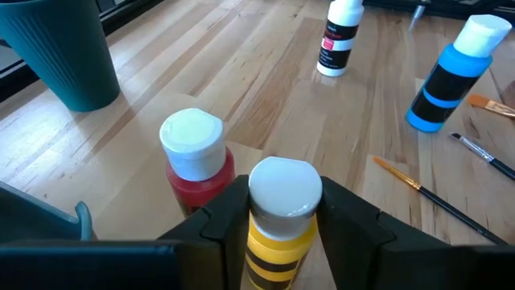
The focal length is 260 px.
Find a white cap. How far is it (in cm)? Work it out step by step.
Pixel: (191, 128)
Endpoints: (189, 109), (196, 180)
Apparent size = √((196 − 189)² + (180 − 109)²) = 71 px
Real size ≈ 3.2 cm
Distance from the camera = focal length × real size ÷ apparent size = 260 × 3.2 ÷ 71 = 11.7 cm
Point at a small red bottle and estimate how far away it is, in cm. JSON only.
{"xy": [201, 174], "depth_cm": 11.6}
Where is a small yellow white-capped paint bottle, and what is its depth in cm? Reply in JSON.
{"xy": [285, 181], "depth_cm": 9.4}
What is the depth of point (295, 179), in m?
0.094
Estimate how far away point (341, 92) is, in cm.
29.1
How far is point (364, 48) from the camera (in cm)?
35.7
